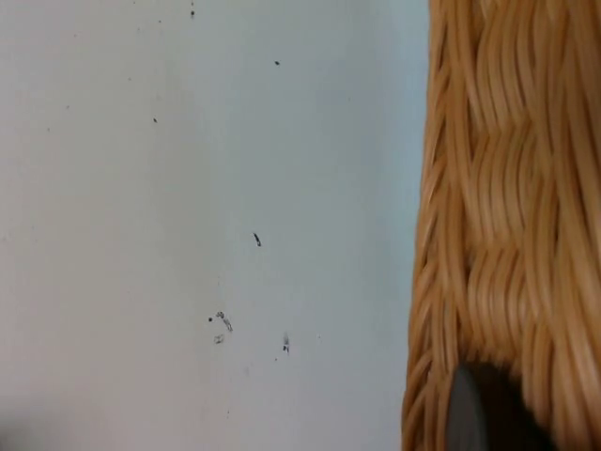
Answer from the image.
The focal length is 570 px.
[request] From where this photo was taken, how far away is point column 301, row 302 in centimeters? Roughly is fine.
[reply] about 29 cm
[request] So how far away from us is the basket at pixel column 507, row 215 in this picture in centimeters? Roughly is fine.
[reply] about 10 cm
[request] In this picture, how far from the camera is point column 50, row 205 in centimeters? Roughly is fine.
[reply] about 23 cm
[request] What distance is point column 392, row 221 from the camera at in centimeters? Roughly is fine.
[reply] about 33 cm
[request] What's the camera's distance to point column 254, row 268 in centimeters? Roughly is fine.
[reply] about 28 cm
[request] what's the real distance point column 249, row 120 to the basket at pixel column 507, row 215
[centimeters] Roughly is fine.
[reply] about 20 cm
